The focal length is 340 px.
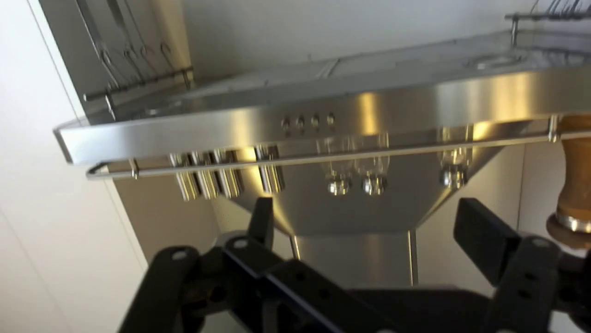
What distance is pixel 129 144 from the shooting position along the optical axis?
436 millimetres

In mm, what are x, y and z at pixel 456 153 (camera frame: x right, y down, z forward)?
(194, -17, 415)

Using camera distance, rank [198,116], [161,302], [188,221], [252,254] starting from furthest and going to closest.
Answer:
[188,221], [198,116], [252,254], [161,302]

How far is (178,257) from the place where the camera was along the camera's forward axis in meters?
0.10

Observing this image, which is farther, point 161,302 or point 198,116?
point 198,116

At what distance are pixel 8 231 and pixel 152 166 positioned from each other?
1.890 ft

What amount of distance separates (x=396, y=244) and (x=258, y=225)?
26.39 inches

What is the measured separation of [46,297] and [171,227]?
384 mm

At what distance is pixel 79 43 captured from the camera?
1.869ft

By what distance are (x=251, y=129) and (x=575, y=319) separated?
1.089 feet

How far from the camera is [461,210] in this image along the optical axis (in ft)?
0.51

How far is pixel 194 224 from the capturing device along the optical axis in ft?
2.98

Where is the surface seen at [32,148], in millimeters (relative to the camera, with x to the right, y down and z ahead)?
(-516, -37, 660)

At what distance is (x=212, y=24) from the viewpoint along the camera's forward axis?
831mm

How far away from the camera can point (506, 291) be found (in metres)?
0.09

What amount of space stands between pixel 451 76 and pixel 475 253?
0.28m

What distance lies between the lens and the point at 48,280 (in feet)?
2.72

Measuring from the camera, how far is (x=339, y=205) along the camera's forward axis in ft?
2.16

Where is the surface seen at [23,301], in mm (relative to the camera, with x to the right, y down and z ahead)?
(-718, 351, 889)

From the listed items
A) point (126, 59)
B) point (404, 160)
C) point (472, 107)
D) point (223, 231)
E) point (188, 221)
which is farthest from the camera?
point (223, 231)

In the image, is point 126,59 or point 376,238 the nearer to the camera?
point 126,59

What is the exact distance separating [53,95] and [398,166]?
0.60 metres
